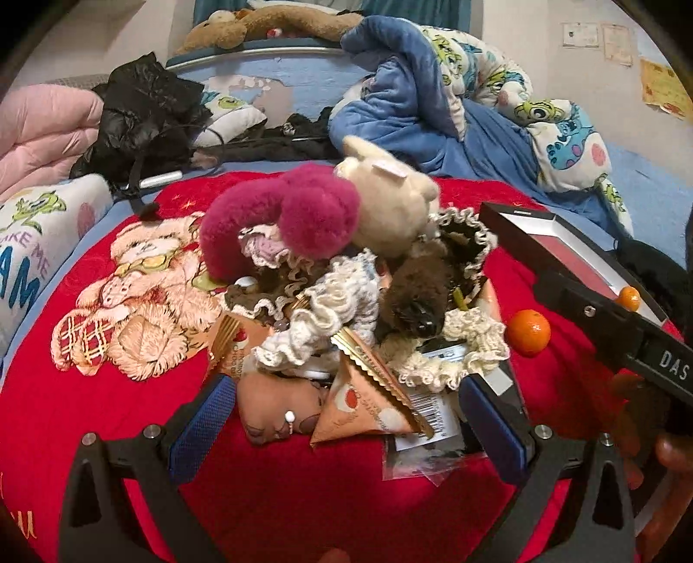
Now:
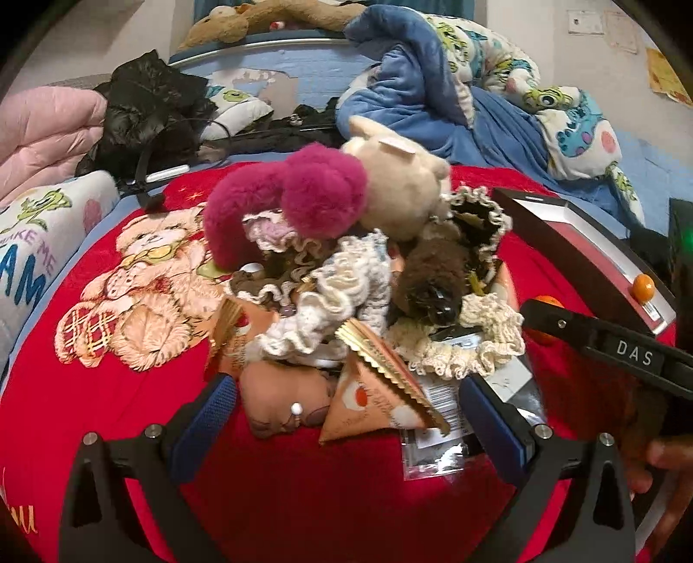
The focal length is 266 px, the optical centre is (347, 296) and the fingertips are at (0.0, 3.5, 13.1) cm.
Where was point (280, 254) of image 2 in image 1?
[274, 270]
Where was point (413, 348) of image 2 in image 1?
[404, 362]
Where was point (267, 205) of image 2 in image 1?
[262, 221]
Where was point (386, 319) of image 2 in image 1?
[374, 334]
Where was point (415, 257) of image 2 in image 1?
[401, 274]
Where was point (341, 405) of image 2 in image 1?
[333, 407]
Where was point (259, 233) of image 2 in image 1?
[254, 249]
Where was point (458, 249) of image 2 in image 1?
[443, 267]
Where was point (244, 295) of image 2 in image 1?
[240, 309]
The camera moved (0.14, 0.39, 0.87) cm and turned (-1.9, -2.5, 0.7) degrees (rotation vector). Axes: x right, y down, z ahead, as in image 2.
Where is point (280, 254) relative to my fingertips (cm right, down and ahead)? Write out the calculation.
Same point in image 1: (274, 270)
Lens distortion: small
Without the rotation = (274, 270) rotated by (1.9, 2.5, -0.7) degrees = (286, 262)
Shift in y = 262 − 254 = 8 px, too small to triangulate
Estimated depth ≈ 18.9 cm
Right of the camera = (x − centre x) × depth / focal length = (280 − 347) × 18.9 / 266 = -4.8 cm
Down from the camera = (y − centre y) × depth / focal length = (254 − 296) × 18.9 / 266 = -3.0 cm
From the fingertips = (right, down, depth) − fingertips = (-4.8, -3.0, 18.9) − (0.0, 3.5, 13.1) = (-4.8, -6.5, 5.8) cm
Between the fingers? no
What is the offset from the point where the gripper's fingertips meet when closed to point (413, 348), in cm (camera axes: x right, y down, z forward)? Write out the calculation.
Same point in image 1: (404, 362)
Lens distortion: small
Without the rotation = (404, 362) rotated by (1.9, 2.5, -0.7) degrees = (417, 353)
Shift in y = 353 − 348 = 5 px, too small to triangulate
Estimated depth ≈ 11.8 cm
Right of the camera ≈ 3.1 cm
Down from the camera ≈ 2.4 cm
From the fingertips = (right, down, depth) − fingertips = (3.1, 2.4, 11.8) − (0.0, 3.5, 13.1) = (3.1, -1.1, -1.3) cm
Between the fingers? maybe
